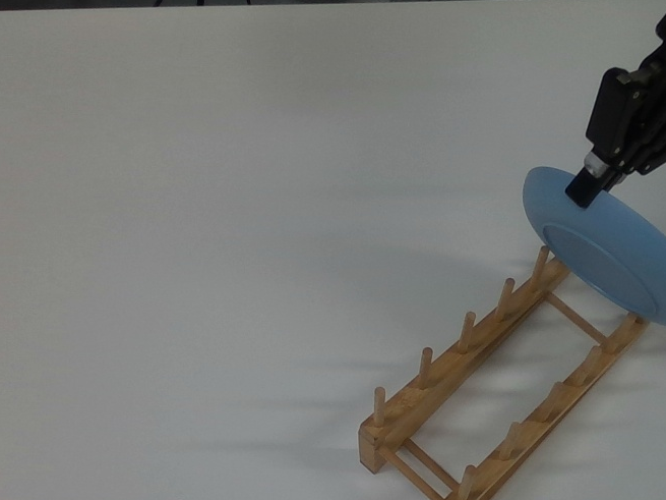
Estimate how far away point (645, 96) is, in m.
0.64
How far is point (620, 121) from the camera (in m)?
0.64
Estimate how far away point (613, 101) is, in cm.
63.9
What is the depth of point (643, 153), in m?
0.68
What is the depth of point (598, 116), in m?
0.65
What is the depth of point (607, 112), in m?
0.64
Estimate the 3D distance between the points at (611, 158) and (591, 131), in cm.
2.5
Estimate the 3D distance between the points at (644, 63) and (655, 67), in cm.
0.8
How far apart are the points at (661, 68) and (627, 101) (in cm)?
3.3
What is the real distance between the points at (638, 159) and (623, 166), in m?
0.01
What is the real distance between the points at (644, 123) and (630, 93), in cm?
4.8
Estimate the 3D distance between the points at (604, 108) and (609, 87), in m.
0.02
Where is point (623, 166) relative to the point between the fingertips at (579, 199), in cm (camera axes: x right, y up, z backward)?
3.1, 2.2, 1.5
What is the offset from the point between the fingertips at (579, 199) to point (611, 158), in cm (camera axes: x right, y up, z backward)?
1.8, 2.5, 3.1
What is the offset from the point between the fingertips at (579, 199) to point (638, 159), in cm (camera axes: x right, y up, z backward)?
4.1, 2.7, 1.7
